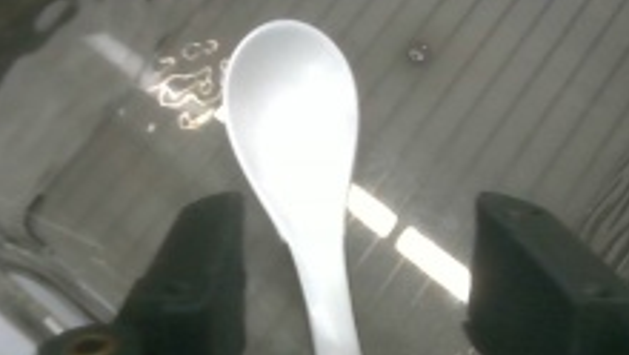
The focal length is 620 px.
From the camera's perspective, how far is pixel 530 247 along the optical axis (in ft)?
0.272

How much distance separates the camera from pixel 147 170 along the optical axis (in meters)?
0.208

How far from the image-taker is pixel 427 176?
202mm

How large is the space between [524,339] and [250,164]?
121mm

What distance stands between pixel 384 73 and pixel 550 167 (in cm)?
6.2

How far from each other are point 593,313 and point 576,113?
15.1 centimetres

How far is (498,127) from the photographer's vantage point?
206mm

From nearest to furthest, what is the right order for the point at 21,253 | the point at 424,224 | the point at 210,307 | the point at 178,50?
the point at 210,307
the point at 21,253
the point at 424,224
the point at 178,50

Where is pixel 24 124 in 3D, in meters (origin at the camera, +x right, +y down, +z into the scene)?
(-0.085, -0.015, 0.180)

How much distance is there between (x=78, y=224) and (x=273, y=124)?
0.074m

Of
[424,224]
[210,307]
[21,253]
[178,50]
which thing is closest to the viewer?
[210,307]

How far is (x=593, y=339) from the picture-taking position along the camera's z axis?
7.1 cm

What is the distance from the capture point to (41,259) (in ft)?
0.623

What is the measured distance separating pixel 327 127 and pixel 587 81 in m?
0.090

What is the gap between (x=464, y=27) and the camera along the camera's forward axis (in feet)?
0.708

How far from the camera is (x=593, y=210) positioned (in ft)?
0.647

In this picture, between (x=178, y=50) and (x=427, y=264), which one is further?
(x=178, y=50)

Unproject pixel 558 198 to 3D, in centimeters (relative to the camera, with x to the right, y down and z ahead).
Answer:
(7.7, 0.7, 19.8)

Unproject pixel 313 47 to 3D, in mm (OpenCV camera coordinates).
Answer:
(-1, -39, 189)

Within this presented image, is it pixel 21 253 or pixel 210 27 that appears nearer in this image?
pixel 21 253

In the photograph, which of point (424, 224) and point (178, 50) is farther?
point (178, 50)

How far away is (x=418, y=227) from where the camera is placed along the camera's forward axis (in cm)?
19.8

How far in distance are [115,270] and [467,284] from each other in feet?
0.367
